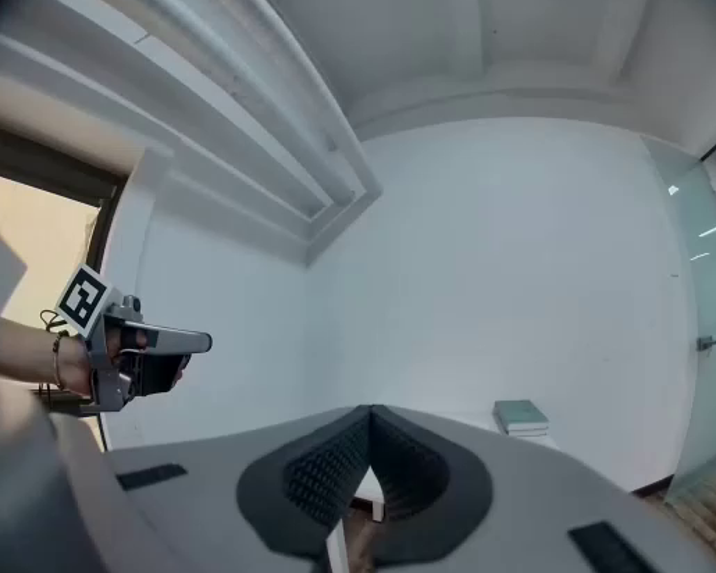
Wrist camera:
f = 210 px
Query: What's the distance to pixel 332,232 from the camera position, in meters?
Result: 1.381 meters
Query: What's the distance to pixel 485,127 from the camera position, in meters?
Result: 1.088 meters
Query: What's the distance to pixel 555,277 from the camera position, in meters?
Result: 0.817 meters
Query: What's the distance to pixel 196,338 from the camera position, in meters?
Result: 0.208 meters
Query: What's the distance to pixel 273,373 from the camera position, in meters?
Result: 1.063 meters
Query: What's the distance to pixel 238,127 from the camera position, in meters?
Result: 0.798 meters
